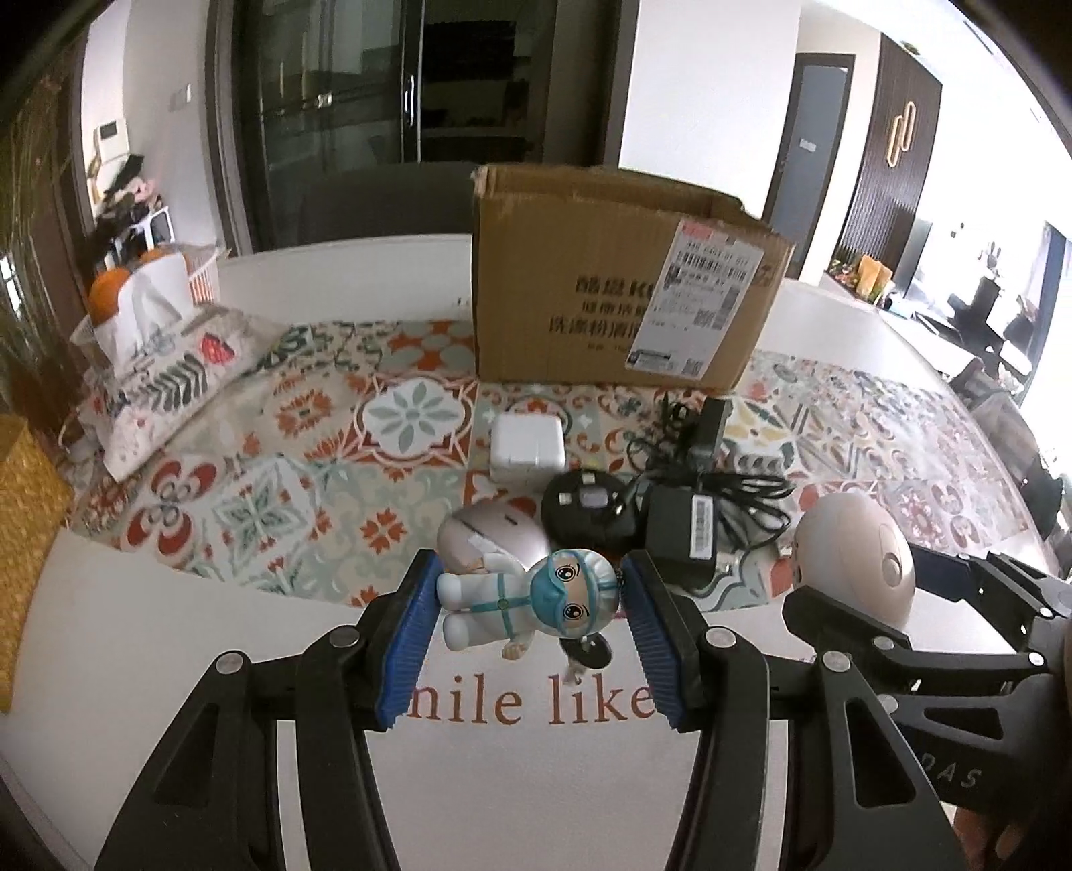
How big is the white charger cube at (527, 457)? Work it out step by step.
True span ≈ 4.8 cm
Edge pixels: (527, 488), (529, 413)
Span in pixels = √((529 − 527)² + (488 − 413)²) = 75 px
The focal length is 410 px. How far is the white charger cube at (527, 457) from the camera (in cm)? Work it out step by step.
Distance from the camera = focal length × true span ÷ span in pixels = 410 × 4.8 ÷ 75 = 26.2 cm
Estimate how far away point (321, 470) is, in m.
0.260
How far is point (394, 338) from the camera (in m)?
0.372
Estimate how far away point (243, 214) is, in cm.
120.9
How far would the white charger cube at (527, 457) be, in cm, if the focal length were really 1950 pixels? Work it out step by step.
Distance from the camera = focal length × true span ÷ span in pixels = 1950 × 4.8 ÷ 75 = 124.8 cm
